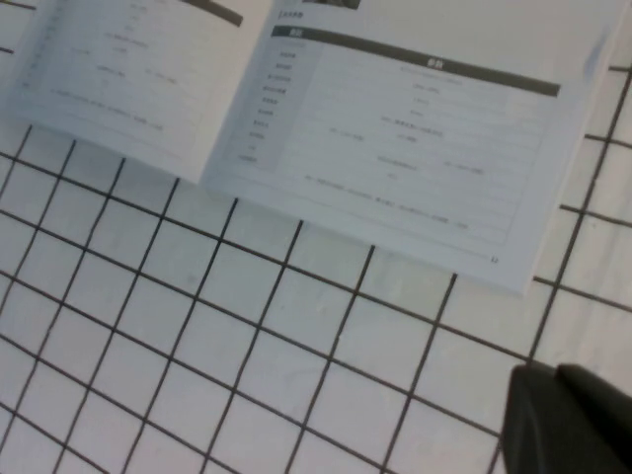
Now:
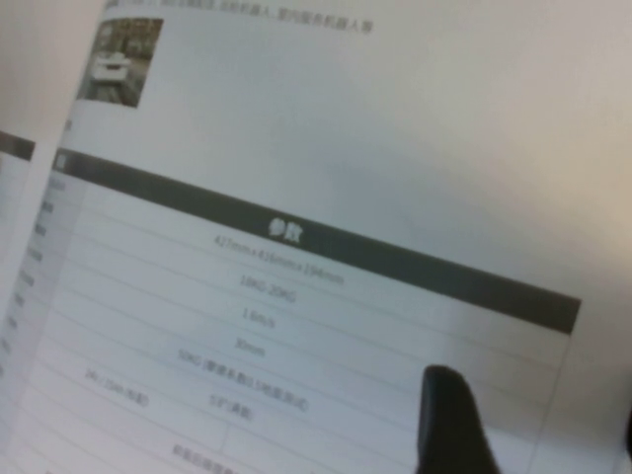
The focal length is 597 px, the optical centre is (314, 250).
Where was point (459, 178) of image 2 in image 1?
[505, 39]
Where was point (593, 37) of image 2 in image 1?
out of view
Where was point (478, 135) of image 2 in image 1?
[514, 21]
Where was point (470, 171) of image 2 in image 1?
[510, 36]
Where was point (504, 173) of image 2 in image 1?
[526, 38]
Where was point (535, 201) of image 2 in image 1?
[540, 50]
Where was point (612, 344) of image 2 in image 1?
[570, 108]
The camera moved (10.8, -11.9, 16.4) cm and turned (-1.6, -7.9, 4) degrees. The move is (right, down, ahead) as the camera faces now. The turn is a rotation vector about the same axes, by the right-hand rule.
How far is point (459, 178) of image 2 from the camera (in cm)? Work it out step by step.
In image 1: (505, 39)
Lens distortion: small
Corrected for the turn = (505, 39) rotated by (1.6, 7.9, -4) degrees = (586, -9)
Disparity in y = -9 - 178 = -187 px
Pixels from centre = -9 - 250 = -259 px
Depth = (focal length × move down - pixels from centre × move ahead) / disparity = (597 × (-11.9) - (-259) × 16.4) / (-187) = (-7104.3 - (-4247.6)) / (-187) = -2856.7 / (-187) = 15.3 cm
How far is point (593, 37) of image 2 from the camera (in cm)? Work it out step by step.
In image 1: out of view, so can't triangulate
Depth ≈ 15.3 cm
